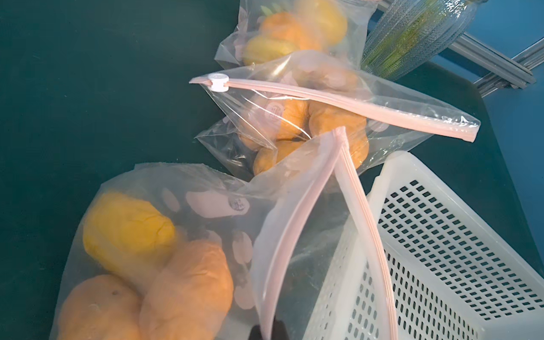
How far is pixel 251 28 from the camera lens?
0.360 meters

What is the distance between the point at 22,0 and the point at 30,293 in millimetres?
258

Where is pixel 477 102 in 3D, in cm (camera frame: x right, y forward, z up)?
(48.1, 67.5, 15.0)

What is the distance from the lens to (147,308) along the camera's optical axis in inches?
7.24

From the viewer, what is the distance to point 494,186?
0.586 meters

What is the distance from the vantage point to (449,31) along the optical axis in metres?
0.373

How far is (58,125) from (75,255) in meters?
0.111

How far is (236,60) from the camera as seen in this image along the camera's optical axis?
1.146 feet

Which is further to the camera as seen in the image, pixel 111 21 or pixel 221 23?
pixel 221 23

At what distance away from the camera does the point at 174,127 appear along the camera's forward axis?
1.001ft

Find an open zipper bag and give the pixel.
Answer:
(209,206)

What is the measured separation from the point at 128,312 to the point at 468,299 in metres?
0.456

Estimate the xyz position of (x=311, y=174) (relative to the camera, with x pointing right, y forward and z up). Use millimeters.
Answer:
(15, 113, -2)

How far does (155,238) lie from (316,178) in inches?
5.46

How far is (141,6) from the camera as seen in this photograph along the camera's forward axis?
0.331 metres

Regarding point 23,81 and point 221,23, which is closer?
point 23,81

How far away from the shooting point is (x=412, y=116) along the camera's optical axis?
0.783 ft
